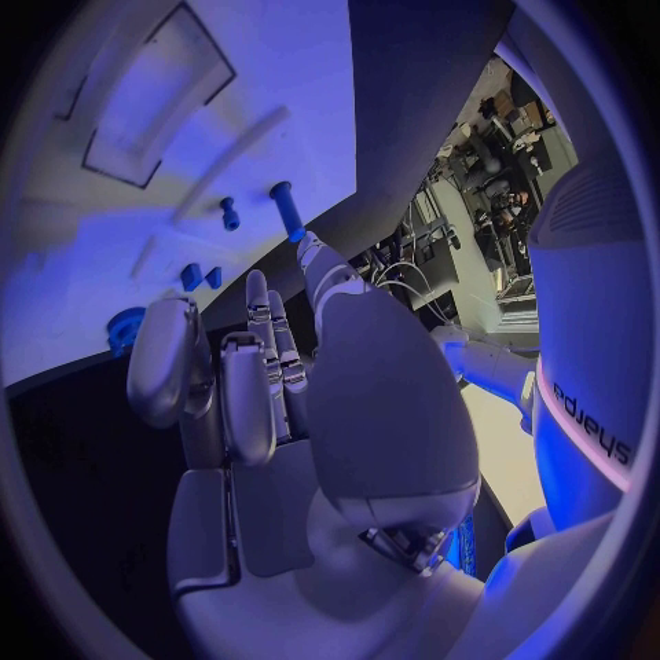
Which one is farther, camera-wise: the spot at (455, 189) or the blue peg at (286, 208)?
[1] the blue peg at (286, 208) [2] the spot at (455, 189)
[2] the spot at (455, 189)
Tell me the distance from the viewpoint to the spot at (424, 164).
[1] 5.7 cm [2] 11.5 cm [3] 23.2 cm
[3] 23.2 cm
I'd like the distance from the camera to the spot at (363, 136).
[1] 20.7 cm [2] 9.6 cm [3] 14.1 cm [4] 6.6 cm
[3] 14.1 cm
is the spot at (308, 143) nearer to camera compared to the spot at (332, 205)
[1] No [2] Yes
[2] Yes
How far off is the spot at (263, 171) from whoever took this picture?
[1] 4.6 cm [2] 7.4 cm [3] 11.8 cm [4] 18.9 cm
[3] 11.8 cm
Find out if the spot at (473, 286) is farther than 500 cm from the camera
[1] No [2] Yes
[1] No
